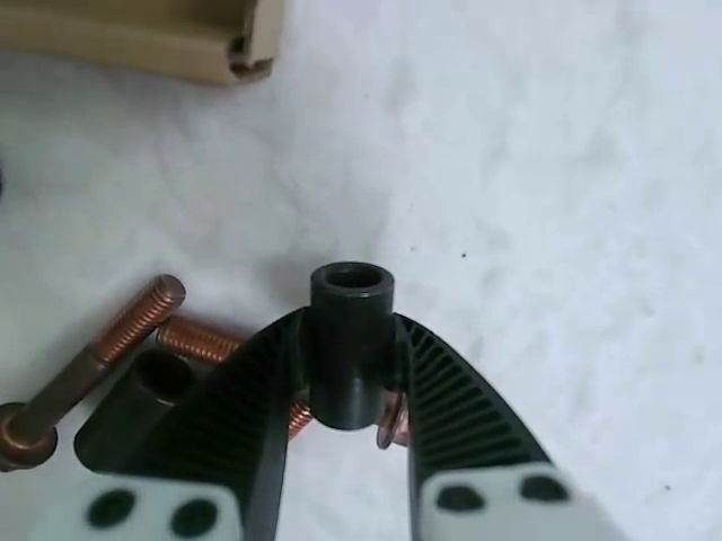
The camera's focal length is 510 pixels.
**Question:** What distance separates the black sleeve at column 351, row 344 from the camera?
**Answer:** From the lens, the black sleeve at column 351, row 344 is about 11.4 centimetres away.

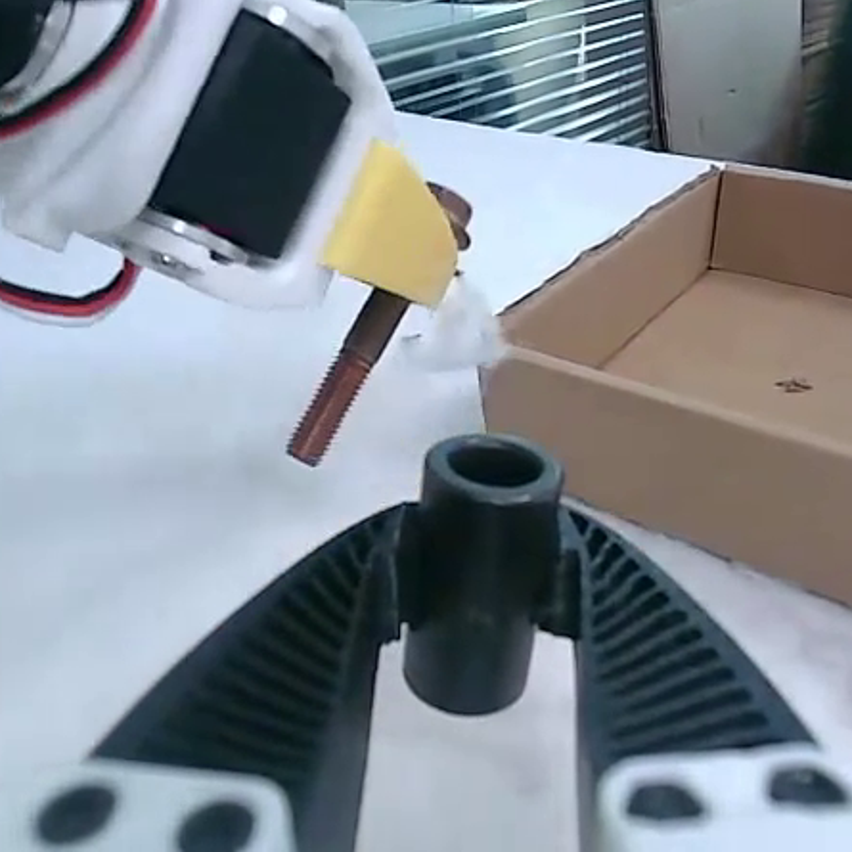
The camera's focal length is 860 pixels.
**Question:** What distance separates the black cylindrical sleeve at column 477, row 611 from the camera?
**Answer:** From the lens, the black cylindrical sleeve at column 477, row 611 is about 11.7 centimetres away.

